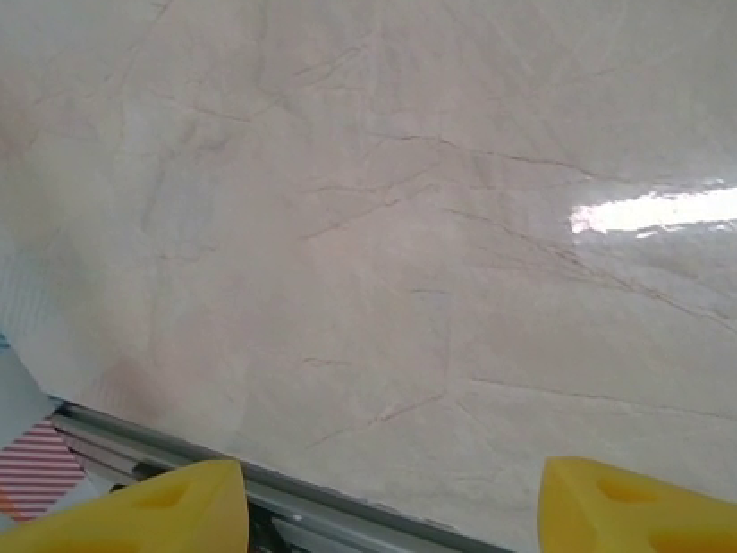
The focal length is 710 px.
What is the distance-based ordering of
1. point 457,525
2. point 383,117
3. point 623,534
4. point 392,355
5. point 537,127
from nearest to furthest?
1. point 623,534
2. point 537,127
3. point 383,117
4. point 392,355
5. point 457,525

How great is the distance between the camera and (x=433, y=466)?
310 mm

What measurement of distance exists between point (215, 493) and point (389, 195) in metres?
0.16

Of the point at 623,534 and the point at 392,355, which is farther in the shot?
the point at 392,355

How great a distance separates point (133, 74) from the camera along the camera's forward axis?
288mm

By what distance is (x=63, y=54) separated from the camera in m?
0.32

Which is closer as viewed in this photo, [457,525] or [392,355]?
[392,355]

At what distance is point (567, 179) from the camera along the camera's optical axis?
0.599 feet

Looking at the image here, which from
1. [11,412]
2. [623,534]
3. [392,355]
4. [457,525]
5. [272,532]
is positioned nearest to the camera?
[623,534]

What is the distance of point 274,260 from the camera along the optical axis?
29.8 centimetres

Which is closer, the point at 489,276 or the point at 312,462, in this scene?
the point at 489,276

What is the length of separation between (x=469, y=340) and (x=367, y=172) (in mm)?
69

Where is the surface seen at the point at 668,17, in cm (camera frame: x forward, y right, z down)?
(14.3, 6.3, -5.5)

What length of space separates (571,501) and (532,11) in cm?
12.2

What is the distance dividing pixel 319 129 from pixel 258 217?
6.6cm

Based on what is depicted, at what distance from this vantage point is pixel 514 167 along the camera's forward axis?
0.627 feet

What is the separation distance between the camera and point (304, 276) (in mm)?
290

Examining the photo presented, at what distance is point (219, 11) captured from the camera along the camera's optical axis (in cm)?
23.2

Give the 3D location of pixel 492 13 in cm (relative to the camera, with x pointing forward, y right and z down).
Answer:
(16.9, 3.1, -6.5)

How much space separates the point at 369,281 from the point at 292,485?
8.41 inches

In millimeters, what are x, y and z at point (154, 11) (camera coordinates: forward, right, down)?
(255, -79, -98)

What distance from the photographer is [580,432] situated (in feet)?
0.77

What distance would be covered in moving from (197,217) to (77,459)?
57.9cm
